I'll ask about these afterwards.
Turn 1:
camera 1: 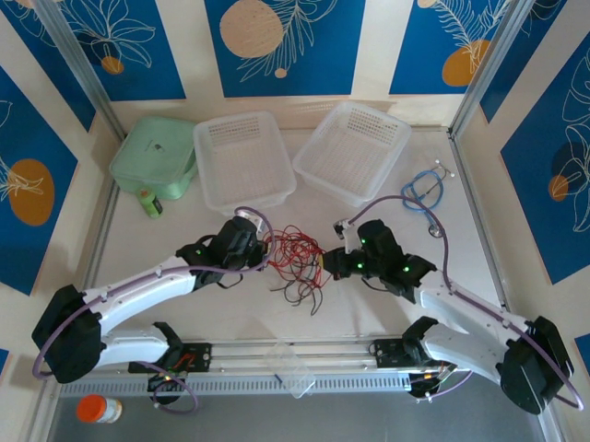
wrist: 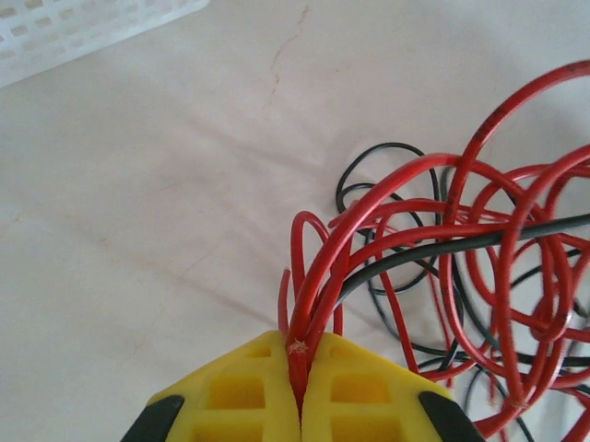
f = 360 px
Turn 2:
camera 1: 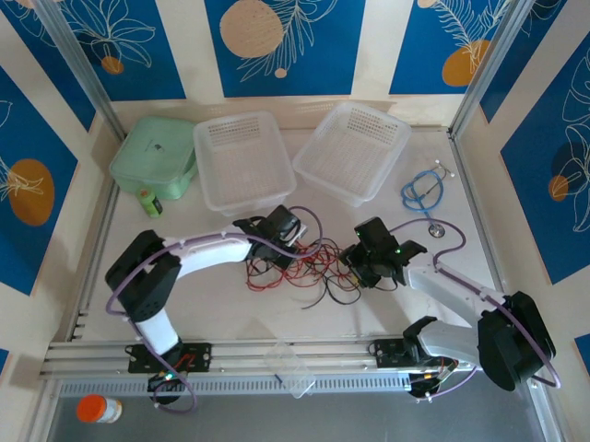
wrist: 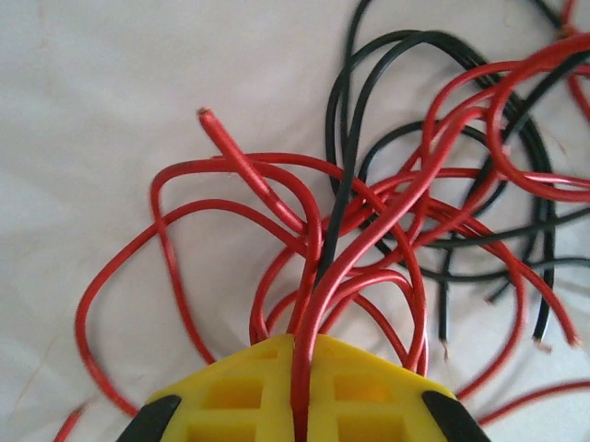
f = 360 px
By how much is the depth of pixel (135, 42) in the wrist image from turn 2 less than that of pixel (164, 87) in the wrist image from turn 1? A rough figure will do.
10cm

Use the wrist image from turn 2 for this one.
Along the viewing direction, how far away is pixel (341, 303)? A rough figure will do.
12cm

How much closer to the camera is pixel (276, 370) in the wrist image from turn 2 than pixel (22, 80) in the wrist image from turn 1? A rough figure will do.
13cm

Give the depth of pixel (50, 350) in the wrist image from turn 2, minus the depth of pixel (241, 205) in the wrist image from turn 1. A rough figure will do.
-9cm

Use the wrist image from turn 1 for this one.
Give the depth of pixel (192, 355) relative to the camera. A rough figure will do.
18cm

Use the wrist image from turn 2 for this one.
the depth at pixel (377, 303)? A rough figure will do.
13cm

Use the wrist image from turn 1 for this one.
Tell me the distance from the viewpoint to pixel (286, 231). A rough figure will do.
21cm

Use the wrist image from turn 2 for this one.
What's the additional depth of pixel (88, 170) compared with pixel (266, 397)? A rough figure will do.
5cm

